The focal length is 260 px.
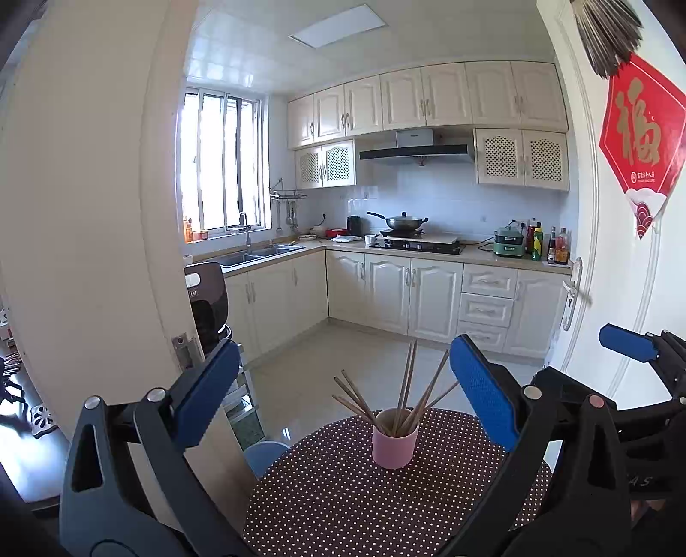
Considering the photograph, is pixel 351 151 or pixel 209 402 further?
pixel 351 151

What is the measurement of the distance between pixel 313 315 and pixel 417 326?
36.21 inches

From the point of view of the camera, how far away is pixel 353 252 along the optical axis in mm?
2240

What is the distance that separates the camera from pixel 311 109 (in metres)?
2.324

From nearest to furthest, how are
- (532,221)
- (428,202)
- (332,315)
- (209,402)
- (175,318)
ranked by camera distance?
(209,402) → (175,318) → (532,221) → (428,202) → (332,315)

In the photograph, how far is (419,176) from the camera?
2288 mm

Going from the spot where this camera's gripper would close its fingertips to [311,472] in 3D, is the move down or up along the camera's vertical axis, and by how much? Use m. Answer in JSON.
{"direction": "down", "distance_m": 0.366}

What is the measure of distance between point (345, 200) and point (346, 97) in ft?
3.629

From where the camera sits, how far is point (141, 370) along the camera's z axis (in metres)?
0.259

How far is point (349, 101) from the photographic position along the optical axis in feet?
6.787

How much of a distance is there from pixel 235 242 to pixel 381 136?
1.595 meters

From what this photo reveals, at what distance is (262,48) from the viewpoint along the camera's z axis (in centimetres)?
136.0

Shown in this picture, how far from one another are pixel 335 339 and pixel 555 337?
1709mm

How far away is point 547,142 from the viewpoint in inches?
54.03

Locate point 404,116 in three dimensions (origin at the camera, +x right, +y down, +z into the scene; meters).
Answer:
(0.480, -1.186, 1.851)

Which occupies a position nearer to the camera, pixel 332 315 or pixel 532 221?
pixel 532 221

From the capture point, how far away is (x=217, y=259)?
1.982m

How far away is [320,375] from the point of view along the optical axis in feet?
5.691

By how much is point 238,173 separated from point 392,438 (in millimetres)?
2443

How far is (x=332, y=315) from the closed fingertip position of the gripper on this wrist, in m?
2.450

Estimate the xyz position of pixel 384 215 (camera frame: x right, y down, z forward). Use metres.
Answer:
(0.397, -0.488, 2.575)

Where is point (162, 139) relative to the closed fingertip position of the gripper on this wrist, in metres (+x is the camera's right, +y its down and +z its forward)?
(-0.252, -0.209, 0.141)

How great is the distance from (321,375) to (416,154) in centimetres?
175.4

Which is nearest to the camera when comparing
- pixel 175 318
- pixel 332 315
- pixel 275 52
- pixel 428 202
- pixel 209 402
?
pixel 209 402

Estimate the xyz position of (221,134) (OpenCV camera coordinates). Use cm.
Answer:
(-111.4, -117.5, 200.3)

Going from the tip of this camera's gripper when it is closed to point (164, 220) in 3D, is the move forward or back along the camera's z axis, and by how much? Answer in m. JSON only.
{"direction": "forward", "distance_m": 0.170}

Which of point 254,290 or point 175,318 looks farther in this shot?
point 254,290
